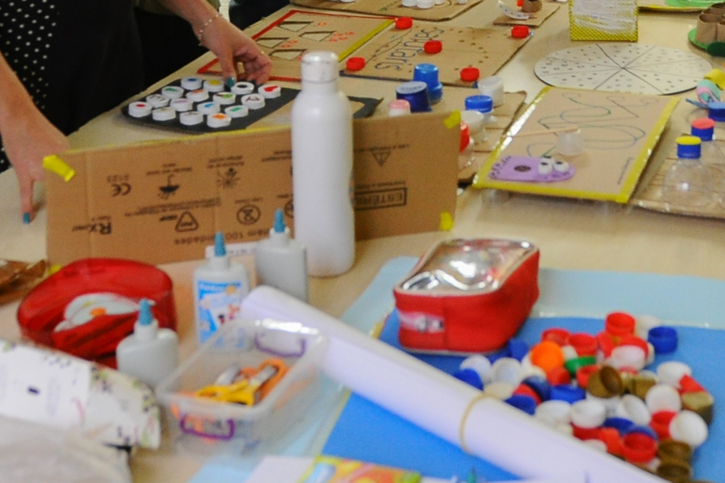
[INFO] pixel (x=417, y=192) compared to pixel (x=310, y=336), nearer: Pixel (x=310, y=336)
[INFO] the brown cardboard box at (x=243, y=190) z-depth: 2.19 m
[INFO] proximity winner the plastic storage container vs pixel (x=48, y=6): The plastic storage container
[INFO] camera depth of pixel (x=393, y=244): 2.22 m
[INFO] straight-line distance the brown cardboard box at (x=243, y=190) to the plastic storage container at (x=243, y=354): 0.30 m
[INFO] distance from pixel (x=310, y=336) to pixel (x=48, y=6): 0.89 m
[INFO] Euclidean distance pixel (x=417, y=192) to pixel (x=393, y=244): 0.07 m
